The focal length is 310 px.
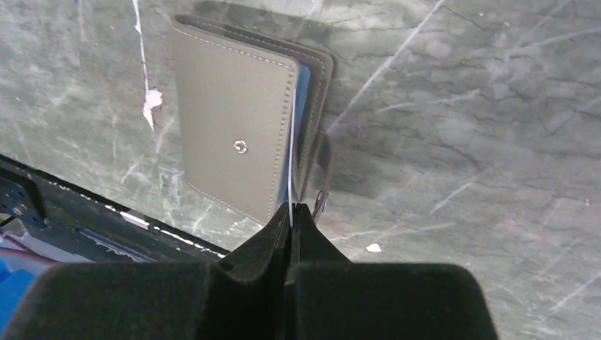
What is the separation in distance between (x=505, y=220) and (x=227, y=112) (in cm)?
16.1

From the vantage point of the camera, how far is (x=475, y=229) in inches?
7.00

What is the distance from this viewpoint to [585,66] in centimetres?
11.9

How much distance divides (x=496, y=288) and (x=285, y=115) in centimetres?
17.9

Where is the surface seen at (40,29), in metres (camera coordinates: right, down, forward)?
(-0.167, -0.088, 0.192)

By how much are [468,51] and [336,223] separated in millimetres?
128

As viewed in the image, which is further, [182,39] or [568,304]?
[568,304]

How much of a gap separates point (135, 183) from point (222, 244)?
0.294 ft

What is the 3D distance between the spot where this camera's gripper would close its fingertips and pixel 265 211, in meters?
0.039

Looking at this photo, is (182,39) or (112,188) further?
(112,188)

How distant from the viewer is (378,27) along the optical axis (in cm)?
13.3

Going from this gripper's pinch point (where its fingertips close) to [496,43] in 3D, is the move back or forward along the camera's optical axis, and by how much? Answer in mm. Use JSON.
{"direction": "back", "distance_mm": 26}

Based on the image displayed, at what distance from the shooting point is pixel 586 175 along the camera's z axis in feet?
0.465

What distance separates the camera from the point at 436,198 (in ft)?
0.572

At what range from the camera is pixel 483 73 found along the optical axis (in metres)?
0.131

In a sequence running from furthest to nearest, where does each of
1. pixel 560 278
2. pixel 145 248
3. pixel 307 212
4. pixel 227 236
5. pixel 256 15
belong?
pixel 145 248 > pixel 227 236 > pixel 560 278 > pixel 256 15 > pixel 307 212

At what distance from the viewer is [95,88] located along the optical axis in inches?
8.15

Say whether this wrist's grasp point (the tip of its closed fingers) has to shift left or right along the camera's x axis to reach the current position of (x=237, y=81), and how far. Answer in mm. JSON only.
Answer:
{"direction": "left", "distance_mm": 25}

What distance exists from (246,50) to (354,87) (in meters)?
0.055

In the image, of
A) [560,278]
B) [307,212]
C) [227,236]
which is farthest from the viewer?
[227,236]

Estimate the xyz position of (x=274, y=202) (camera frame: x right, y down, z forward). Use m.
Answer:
(-0.018, 0.019, 0.175)

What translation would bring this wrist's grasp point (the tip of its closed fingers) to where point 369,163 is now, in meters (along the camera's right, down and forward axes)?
(0.042, -0.022, 0.025)

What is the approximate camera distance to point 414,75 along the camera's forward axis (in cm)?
14.0

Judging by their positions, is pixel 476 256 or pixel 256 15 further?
pixel 476 256

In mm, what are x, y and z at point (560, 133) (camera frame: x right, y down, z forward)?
(113, -16, 135)

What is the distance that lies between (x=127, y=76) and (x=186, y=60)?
2.84 inches

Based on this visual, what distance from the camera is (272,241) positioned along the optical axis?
0.094 metres
